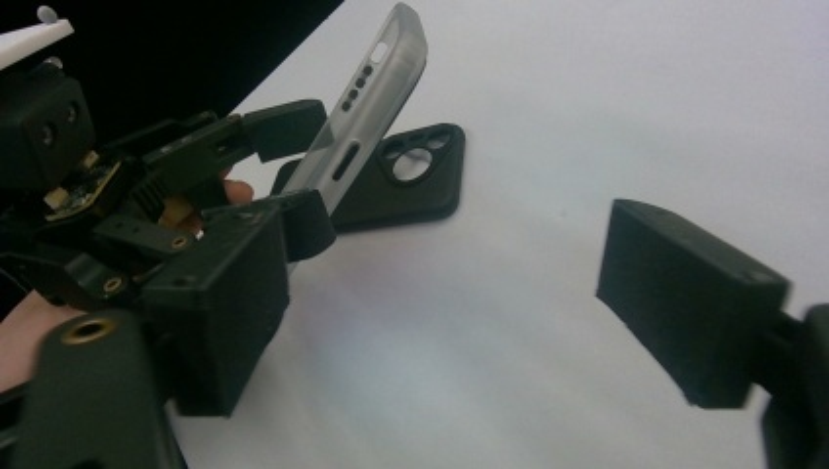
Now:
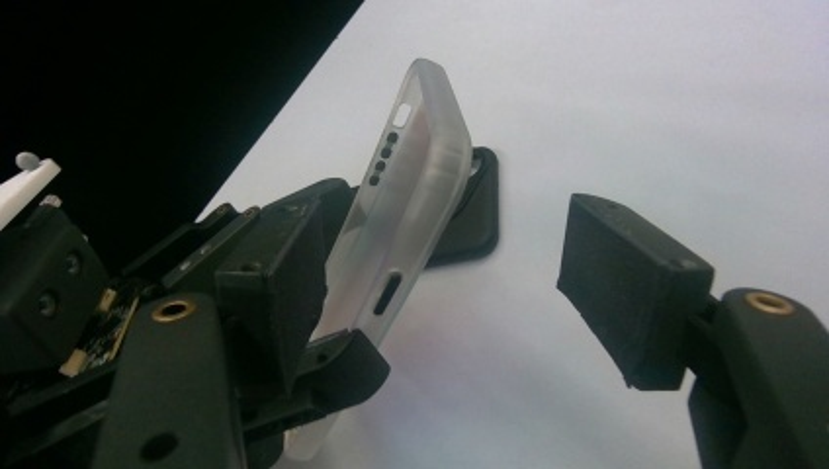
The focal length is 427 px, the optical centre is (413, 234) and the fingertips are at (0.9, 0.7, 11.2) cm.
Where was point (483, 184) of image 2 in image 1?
[449, 157]
